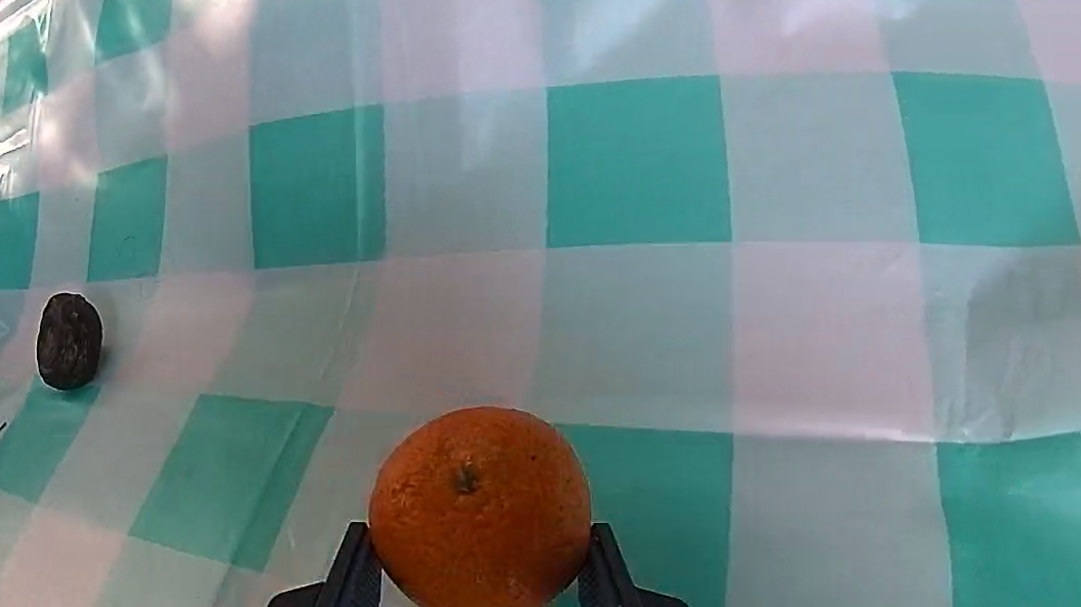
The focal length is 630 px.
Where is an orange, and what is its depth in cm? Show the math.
Position in the image: (477, 514)
Edges: (368, 515), (591, 515)
Apparent size = 591 - 368 = 223 px
Real size ≈ 4.0 cm
Distance from the camera = focal length * real size / apparent size = 630 * 4.0 / 223 = 11.3 cm
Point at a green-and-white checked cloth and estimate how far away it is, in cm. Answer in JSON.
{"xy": [813, 139], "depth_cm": 15.8}
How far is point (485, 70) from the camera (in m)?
0.194
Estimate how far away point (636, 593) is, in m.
0.095
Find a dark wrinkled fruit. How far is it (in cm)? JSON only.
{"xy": [73, 333], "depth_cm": 21.6}
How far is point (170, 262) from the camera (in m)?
0.248
